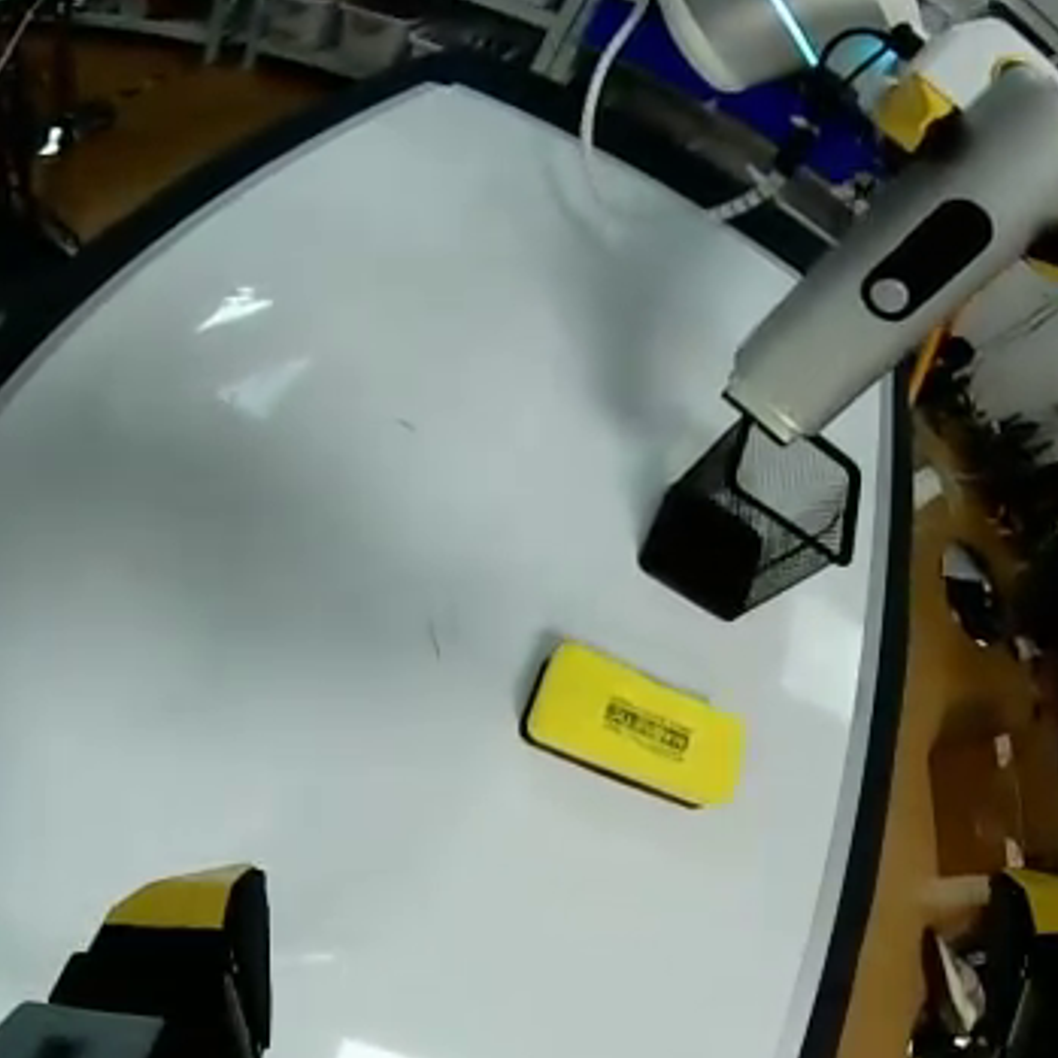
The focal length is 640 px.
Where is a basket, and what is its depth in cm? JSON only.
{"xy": [756, 516], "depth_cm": 31.0}
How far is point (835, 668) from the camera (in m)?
0.41
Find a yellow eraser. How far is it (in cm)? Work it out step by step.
Pixel: (601, 713)
Edge pixels: (619, 776), (657, 684)
Apparent size = sqrt((657 - 619)^2 + (776 - 684)^2) = 100 px
Physical size: about 4.9 cm
Depth = focal length * physical size / apparent size = 640 * 4.9 / 100 = 31.4 cm
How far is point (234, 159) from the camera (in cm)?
34.3
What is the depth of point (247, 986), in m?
0.06
